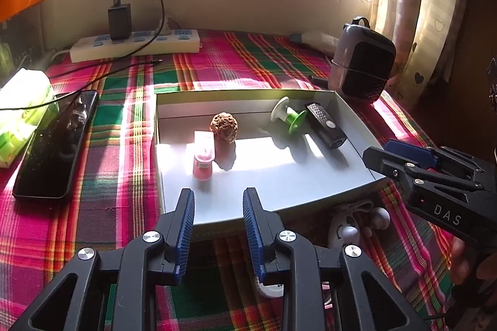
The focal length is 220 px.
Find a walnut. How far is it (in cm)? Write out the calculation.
Pixel: (225, 125)
Endpoints: (212, 120), (236, 132)
Size in the image = √((236 − 212)² + (132 − 120)²) = 27 px
Actual size ≈ 2.8 cm
Depth = focal length × actual size ÷ size in the image = 220 × 2.8 ÷ 27 = 22.8 cm
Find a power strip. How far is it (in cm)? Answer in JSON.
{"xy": [181, 40], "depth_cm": 36.7}
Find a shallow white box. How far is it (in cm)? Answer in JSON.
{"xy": [298, 178], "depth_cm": 20.5}
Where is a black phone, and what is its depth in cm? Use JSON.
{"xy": [45, 177], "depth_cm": 16.0}
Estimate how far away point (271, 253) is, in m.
0.073
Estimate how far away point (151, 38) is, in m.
0.365
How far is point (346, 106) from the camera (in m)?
0.255
